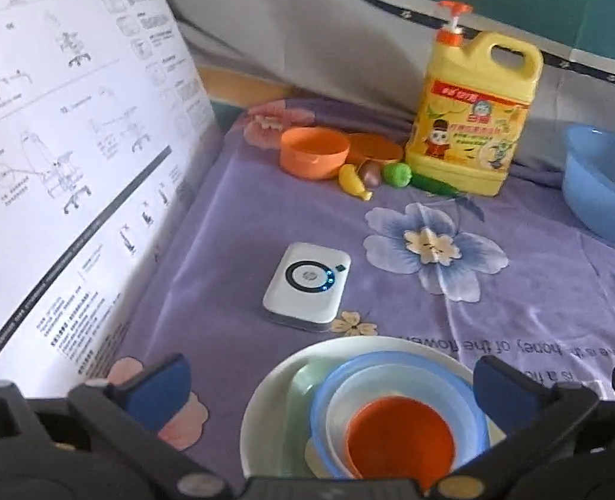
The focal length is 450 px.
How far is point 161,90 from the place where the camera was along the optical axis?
54.7 cm

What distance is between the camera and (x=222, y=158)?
1.920ft

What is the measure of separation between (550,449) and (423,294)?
352mm

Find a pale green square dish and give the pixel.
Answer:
[305,387]

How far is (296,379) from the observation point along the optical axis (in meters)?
0.30

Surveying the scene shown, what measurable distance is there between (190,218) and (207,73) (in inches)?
13.34

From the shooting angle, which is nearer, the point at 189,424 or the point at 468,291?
the point at 189,424

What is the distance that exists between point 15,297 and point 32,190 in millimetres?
95

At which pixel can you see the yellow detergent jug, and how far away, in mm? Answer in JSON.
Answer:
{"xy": [475, 124], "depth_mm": 535}

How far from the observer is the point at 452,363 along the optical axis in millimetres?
318

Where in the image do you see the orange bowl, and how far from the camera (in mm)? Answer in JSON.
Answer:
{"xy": [400, 440], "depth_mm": 246}

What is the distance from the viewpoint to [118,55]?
0.47m

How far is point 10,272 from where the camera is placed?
0.28m

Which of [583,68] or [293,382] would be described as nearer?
[293,382]

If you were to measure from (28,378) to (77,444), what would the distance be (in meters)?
0.24

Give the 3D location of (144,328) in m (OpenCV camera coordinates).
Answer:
(-0.134, 0.064, 0.344)

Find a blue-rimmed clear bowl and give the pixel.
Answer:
(386,369)

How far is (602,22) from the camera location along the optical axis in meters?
0.51

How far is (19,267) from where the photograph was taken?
288 mm

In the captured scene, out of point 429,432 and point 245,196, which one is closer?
point 429,432

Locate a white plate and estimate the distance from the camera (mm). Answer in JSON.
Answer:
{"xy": [267, 416], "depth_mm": 275}

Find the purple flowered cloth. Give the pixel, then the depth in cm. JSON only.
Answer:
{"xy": [534, 297], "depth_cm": 42.9}

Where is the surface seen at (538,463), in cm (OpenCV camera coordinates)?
(4.1, 3.9, 6.5)
